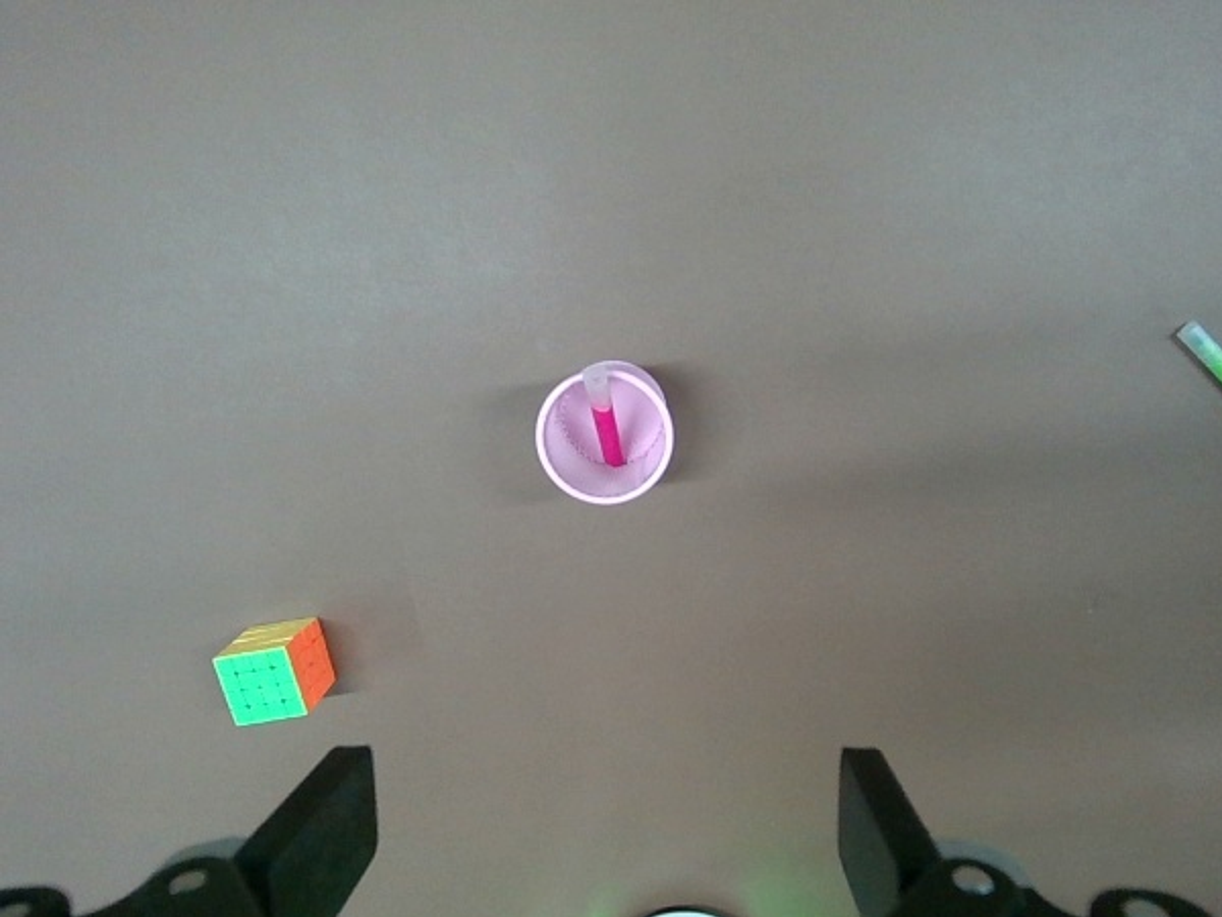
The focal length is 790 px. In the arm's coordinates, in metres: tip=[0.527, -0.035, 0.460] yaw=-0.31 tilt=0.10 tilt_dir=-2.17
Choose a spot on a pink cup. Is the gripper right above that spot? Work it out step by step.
Pink cup: at (567, 443)
Going straight down, the gripper lands at: (661, 467)
Offset right in the image ≈ -0.069 m
Offset up in the image ≈ 0.024 m
Image right, in the arm's axes = (cos(yaw), sin(yaw)) = (cos(-0.31), sin(-0.31)) = (0.952, -0.305)
Image up, in the arm's axes = (-sin(yaw), cos(yaw)) = (0.305, 0.952)
Move = offset right · image right + offset up · image up = -0.069 · (0.952, -0.305) + 0.024 · (0.305, 0.952) = (-0.058, 0.044) m
Target = tip + move = (0.527, -0.035) + (-0.058, 0.044) = (0.469, 0.009) m
Distance to move = √((-0.058)² + 0.044²) = 0.073 m
Lined up (within 0.02 m)? 0.073 ≥ 0.02, so no
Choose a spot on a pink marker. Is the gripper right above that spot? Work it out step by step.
Pink marker: at (595, 375)
Going straight down, the gripper lands at: (661, 467)
Offset right in the image ≈ -0.038 m
Offset up in the image ≈ 0.075 m
Image right, in the arm's axes = (cos(yaw), sin(yaw)) = (cos(-0.31), sin(-0.31)) = (0.952, -0.305)
Image up, in the arm's axes = (-sin(yaw), cos(yaw)) = (0.305, 0.952)
Move = offset right · image right + offset up · image up = -0.038 · (0.952, -0.305) + 0.075 · (0.305, 0.952) = (-0.013, 0.083) m
Target = tip + move = (0.527, -0.035) + (-0.013, 0.083) = (0.514, 0.048) m
Distance to move = √((-0.013)² + 0.083²) = 0.084 m
Lined up (within 0.02 m)? 0.084 ≥ 0.02, so no
